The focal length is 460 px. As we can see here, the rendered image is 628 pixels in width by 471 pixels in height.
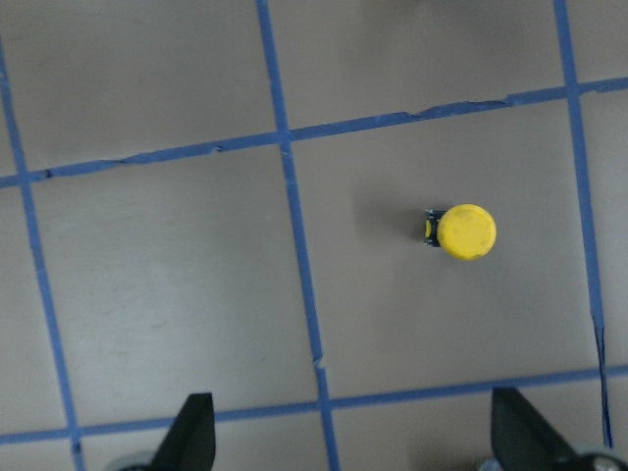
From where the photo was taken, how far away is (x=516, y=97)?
37.2 centimetres

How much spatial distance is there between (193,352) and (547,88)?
0.376 m

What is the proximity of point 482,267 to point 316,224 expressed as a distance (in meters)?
0.145

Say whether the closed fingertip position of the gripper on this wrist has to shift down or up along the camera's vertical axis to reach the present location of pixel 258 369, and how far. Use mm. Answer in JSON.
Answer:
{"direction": "down", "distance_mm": 63}

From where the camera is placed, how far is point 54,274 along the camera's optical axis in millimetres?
415

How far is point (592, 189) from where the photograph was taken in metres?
0.375

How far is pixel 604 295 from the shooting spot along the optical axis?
0.382 meters

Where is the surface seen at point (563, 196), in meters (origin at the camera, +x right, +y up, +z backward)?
(0.205, 0.032, -0.377)

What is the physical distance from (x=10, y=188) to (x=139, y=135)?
131 millimetres

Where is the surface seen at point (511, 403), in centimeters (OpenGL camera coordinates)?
(5.6, -4.9, -13.1)

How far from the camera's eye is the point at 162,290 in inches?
16.12

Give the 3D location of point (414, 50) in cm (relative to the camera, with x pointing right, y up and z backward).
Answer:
(8.1, 15.2, -37.5)

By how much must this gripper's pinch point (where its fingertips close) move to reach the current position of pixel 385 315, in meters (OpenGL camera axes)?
(0.048, -0.012, -0.237)

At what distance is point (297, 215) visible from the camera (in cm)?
39.4

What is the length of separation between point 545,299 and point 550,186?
0.095m

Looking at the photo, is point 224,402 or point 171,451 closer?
point 171,451

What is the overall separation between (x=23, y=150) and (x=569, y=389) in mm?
524

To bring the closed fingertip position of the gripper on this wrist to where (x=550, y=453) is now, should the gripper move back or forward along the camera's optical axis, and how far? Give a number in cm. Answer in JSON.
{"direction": "back", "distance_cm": 5.1}

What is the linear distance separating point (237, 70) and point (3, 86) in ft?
0.698

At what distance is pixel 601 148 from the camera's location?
1.218 ft

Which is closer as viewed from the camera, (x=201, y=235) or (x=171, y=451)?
(x=171, y=451)

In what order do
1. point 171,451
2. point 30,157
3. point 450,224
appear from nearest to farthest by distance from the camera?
point 171,451 < point 450,224 < point 30,157

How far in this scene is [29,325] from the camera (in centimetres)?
42.2

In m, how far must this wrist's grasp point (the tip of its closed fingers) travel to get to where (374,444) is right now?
0.283

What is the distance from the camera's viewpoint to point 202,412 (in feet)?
0.432

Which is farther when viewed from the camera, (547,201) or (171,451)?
(547,201)

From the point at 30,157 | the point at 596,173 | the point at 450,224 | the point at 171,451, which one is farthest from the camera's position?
the point at 30,157
